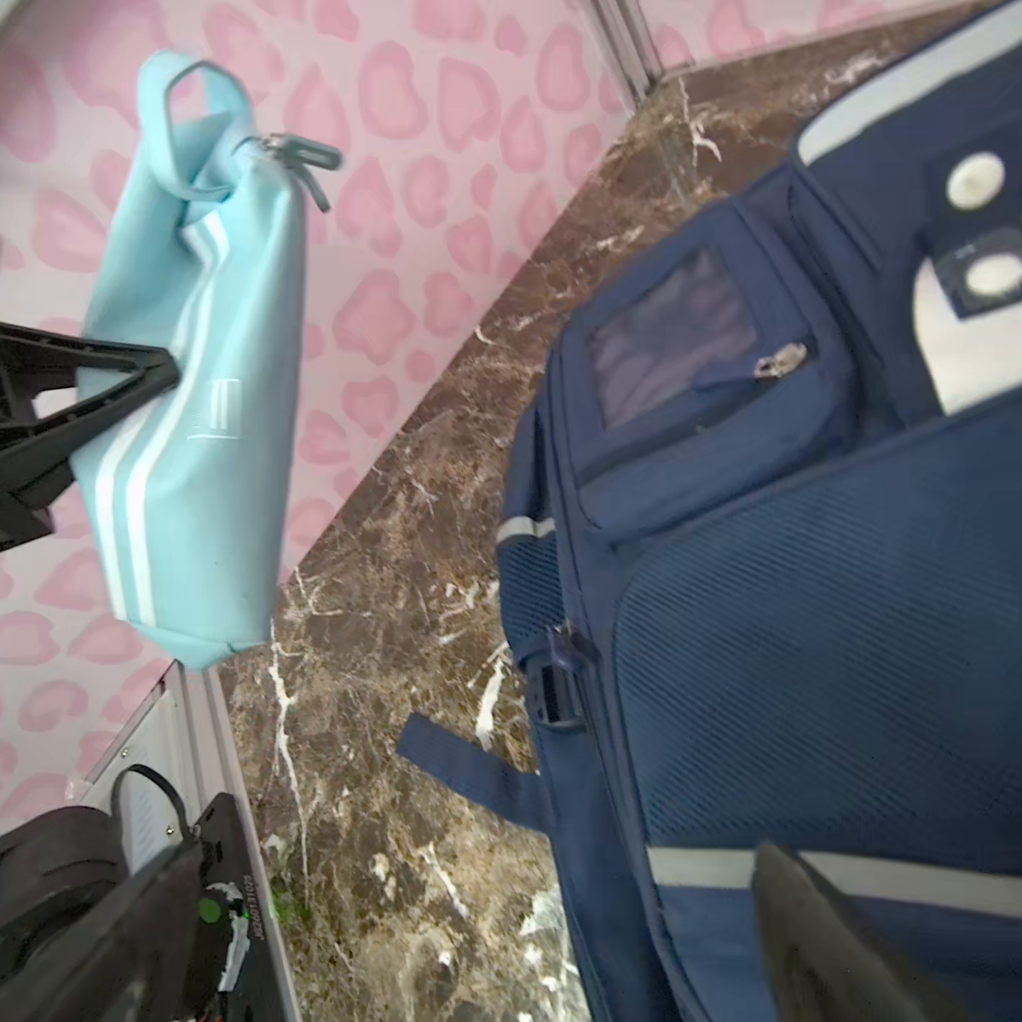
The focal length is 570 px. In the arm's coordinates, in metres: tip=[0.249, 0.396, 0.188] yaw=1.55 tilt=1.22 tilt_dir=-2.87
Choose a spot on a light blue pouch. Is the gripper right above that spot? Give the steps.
Light blue pouch: pixel (194, 461)
Going straight down, the gripper lands at: (696, 893)
Error right in the image: about -0.134 m
Error up in the image: about 0.146 m
Image right, in the arm's axes = (cos(yaw), sin(yaw)) = (cos(1.55), sin(1.55)) = (0.021, 1.000)
Image up, in the arm's axes = (-sin(yaw), cos(yaw)) = (-1.000, 0.021)
Move = error right * image right + error up * image up = -0.134 * (0.021, 1.000) + 0.146 * (-1.000, 0.021) = (-0.149, -0.131) m
New position = tip + move = (0.249, 0.396) + (-0.149, -0.131) = (0.100, 0.265) m
Length of the move = sqrt((-0.149)^2 + (-0.131)^2) = 0.198 m
Lined up (within 0.02 m)? 0.198 >= 0.02, so no
